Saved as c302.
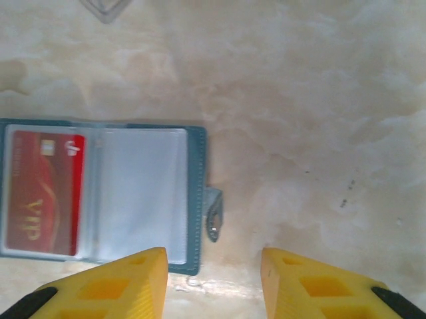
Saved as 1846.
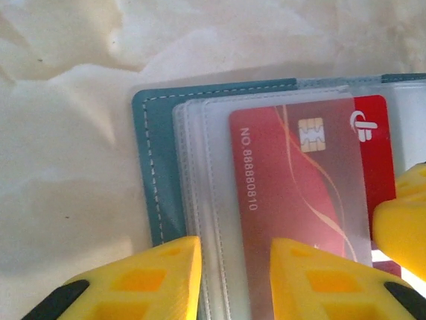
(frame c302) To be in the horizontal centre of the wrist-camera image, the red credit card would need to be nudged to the right.
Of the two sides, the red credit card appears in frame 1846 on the right.
